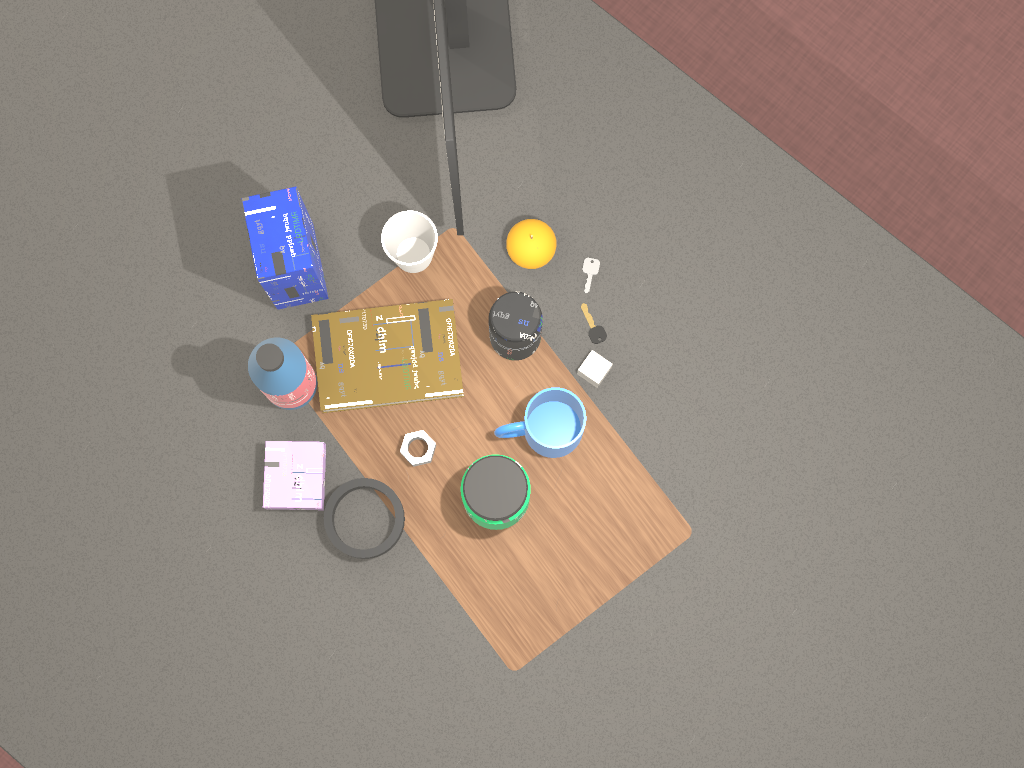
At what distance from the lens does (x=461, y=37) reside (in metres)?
2.059

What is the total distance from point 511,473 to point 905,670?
0.533 m

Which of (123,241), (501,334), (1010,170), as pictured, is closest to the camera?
(501,334)

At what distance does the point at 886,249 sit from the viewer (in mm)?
2061

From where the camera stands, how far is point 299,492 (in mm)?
1983

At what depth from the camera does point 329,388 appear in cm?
201.0

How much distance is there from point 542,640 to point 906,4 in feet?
5.240

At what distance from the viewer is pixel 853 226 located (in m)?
2.066

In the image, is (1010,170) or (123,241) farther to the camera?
(1010,170)

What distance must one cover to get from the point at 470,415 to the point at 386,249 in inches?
8.99

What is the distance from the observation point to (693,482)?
201.3cm

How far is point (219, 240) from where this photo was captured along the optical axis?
206.3cm

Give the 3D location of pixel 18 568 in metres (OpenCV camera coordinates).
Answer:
(-0.596, 0.223, 1.996)

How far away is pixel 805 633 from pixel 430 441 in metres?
0.506

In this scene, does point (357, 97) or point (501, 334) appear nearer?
point (501, 334)

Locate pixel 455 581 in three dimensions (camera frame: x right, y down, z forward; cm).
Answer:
(-6.8, 23.8, 199.3)

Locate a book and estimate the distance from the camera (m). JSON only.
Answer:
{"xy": [387, 356], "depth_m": 2.016}

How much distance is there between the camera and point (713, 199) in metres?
2.072
